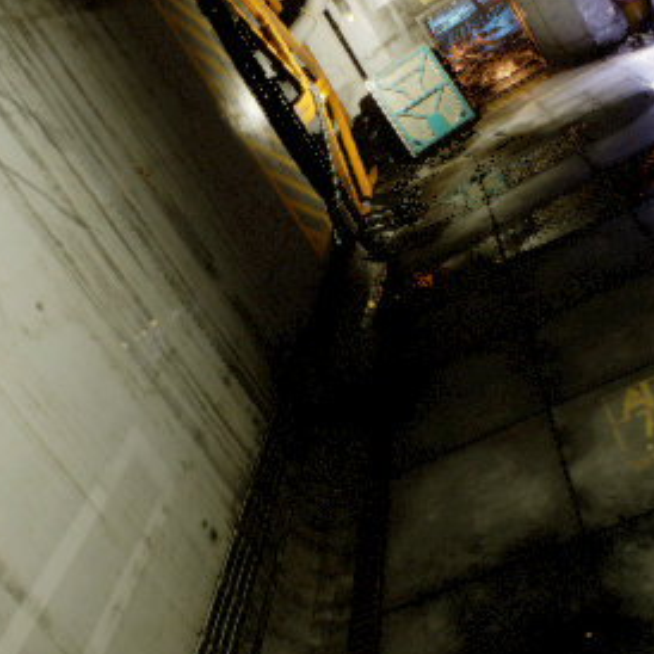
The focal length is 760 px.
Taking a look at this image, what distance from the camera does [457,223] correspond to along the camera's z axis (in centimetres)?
1152

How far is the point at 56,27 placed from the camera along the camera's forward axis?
21.2 ft

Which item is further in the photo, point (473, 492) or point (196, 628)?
point (473, 492)

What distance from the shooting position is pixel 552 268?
27.7 ft

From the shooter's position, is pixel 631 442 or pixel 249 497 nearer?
pixel 631 442

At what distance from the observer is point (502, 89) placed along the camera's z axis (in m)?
17.1

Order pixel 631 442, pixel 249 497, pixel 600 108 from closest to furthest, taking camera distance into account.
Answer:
pixel 631 442 < pixel 249 497 < pixel 600 108

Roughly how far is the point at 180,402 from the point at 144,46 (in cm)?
444

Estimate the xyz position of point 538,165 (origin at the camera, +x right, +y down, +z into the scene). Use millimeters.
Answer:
(3267, -2555, 11622)

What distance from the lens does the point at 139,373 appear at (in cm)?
540

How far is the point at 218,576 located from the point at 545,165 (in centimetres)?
846

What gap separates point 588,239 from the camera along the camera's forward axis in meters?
8.53

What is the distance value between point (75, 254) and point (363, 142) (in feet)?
41.9

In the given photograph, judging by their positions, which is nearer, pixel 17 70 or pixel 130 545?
pixel 130 545

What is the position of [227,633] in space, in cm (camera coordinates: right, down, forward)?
(-62, 185, 501)

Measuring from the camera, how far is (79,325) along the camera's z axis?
198 inches

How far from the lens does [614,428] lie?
5.75 metres

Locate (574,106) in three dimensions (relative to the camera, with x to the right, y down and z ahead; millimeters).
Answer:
(4395, -3992, 13239)

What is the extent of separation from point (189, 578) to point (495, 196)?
8228 millimetres

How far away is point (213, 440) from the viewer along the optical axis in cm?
589

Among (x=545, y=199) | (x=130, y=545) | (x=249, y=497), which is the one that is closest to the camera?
(x=130, y=545)

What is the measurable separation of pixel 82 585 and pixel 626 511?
3.29 metres

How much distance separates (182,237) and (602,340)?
3832 millimetres
